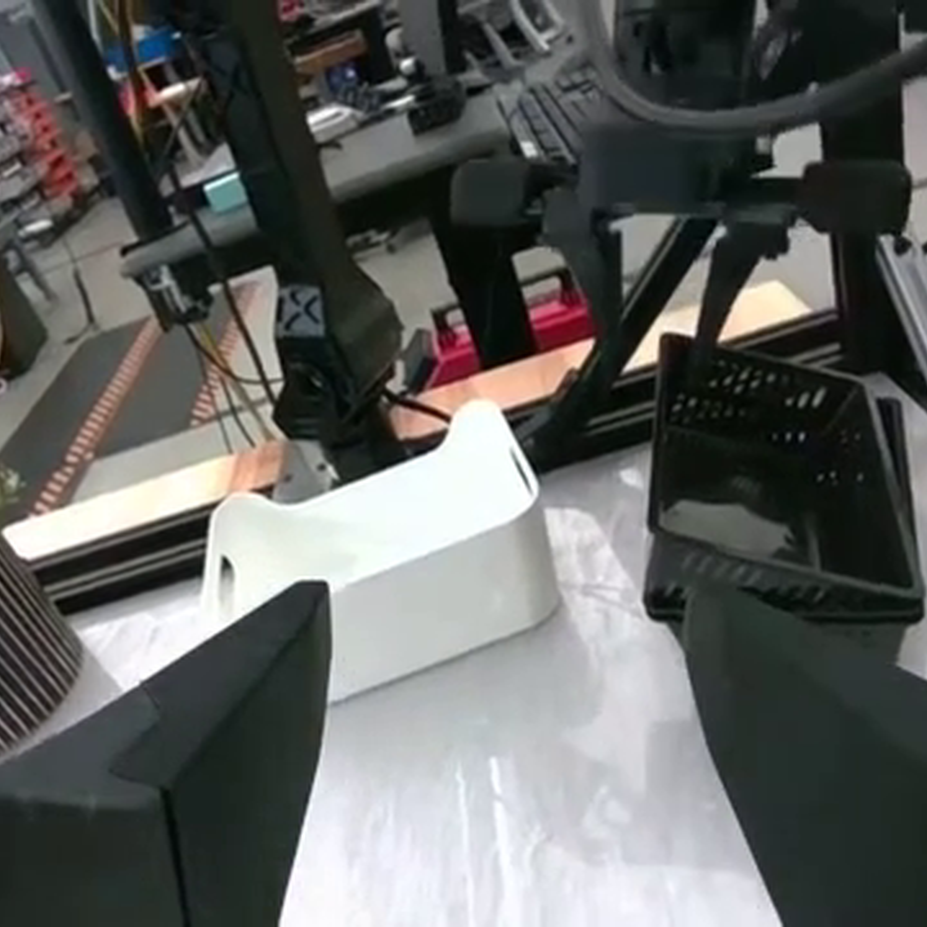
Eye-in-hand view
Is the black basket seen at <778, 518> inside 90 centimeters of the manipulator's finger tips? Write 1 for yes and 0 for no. 1
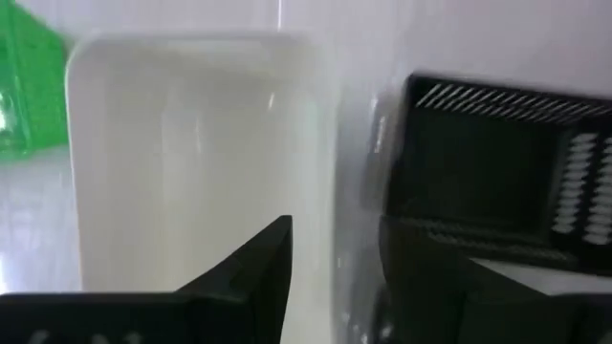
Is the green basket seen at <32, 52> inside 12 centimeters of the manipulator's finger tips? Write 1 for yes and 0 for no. 0
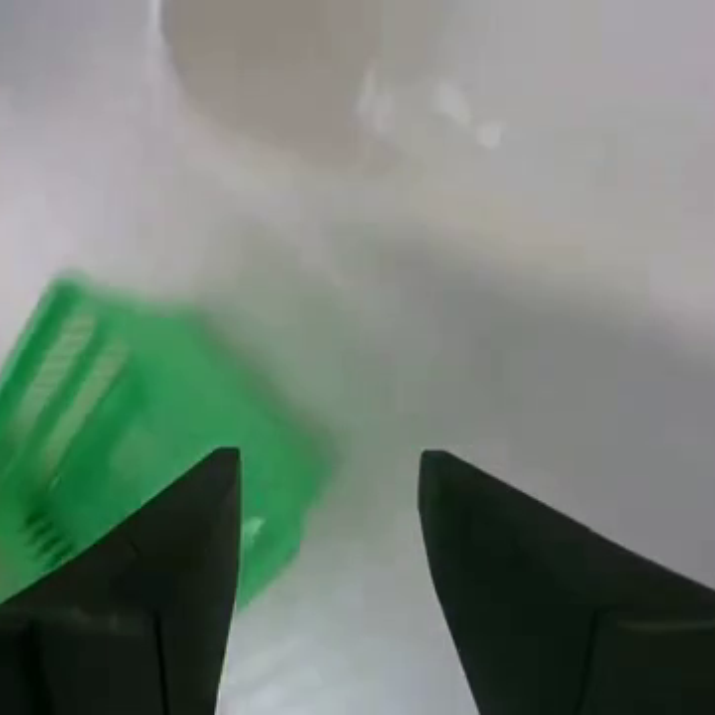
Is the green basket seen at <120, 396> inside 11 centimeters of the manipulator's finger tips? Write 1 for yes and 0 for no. 0
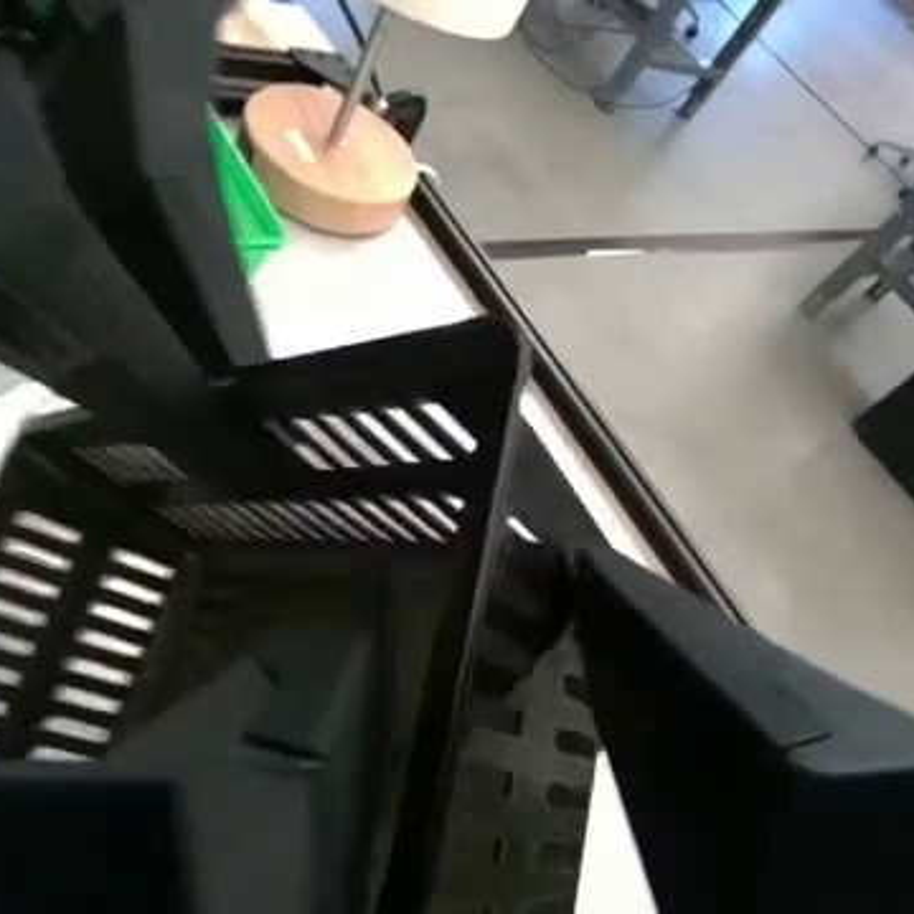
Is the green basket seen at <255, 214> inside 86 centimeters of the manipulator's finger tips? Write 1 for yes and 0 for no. 1
